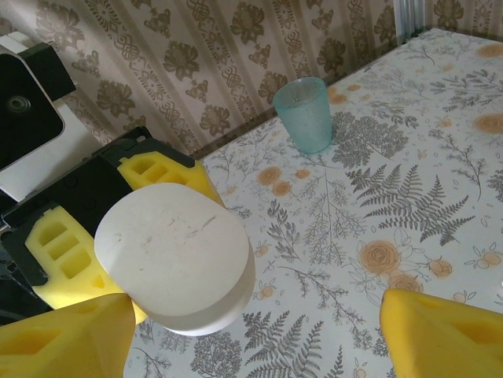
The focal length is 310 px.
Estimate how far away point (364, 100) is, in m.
0.528
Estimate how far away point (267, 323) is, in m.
0.329
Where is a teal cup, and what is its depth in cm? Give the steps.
Pixel: (302, 115)
Edges: (296, 80), (311, 154)
Size in pixels = sqrt((311 - 296)**2 + (154 - 80)**2) = 76 px
Physical size ~ 11.3 cm
Depth = focal length * physical size / size in pixels = 310 * 11.3 / 76 = 46.1 cm
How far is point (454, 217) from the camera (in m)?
0.326
